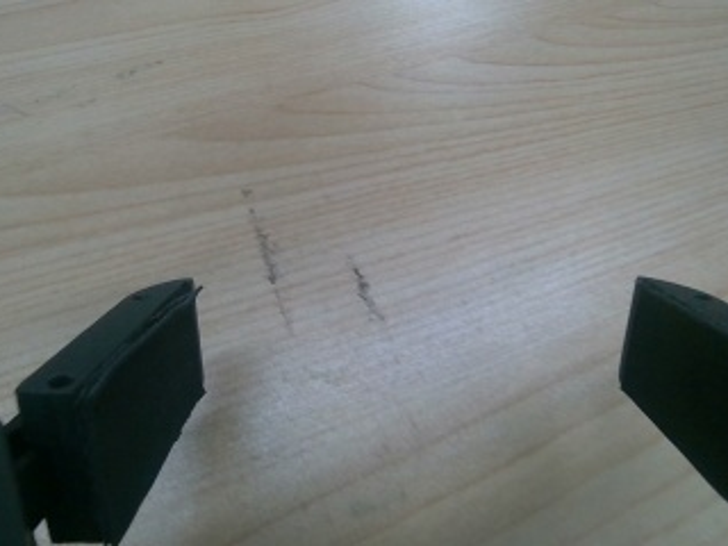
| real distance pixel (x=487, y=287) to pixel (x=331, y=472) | 60 millimeters |
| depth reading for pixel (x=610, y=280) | 134 millimeters |
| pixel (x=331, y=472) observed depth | 109 millimeters |
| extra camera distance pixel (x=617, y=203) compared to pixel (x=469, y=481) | 34 millimeters |
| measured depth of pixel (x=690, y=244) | 141 millimeters |
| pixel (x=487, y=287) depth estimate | 130 millimeters |
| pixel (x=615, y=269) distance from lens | 136 millimeters |
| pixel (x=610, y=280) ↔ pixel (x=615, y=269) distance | 4 millimeters |
